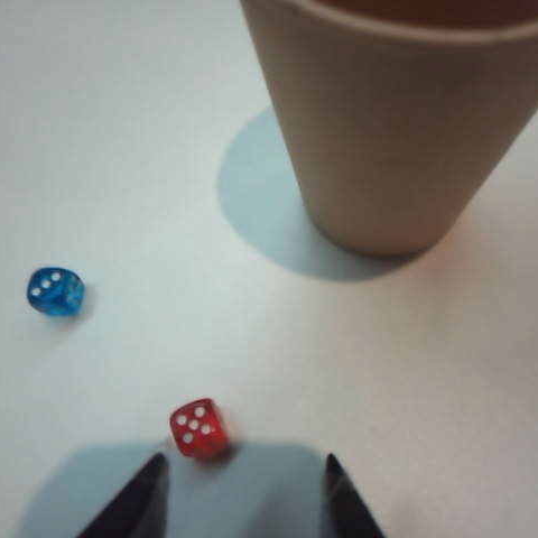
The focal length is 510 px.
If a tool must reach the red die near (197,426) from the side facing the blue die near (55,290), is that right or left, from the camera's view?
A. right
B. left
B.
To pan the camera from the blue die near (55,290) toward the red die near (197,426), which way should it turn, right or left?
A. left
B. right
B.
